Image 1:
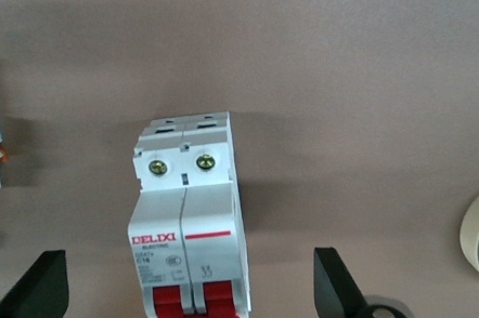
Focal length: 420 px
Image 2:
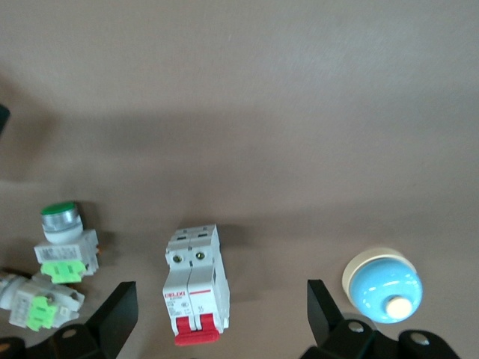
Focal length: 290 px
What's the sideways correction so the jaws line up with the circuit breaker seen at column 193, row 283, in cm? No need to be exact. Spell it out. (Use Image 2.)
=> Left: two centimetres.
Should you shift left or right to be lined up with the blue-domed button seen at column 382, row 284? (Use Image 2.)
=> Right.
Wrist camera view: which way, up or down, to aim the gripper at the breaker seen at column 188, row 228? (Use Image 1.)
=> Up.
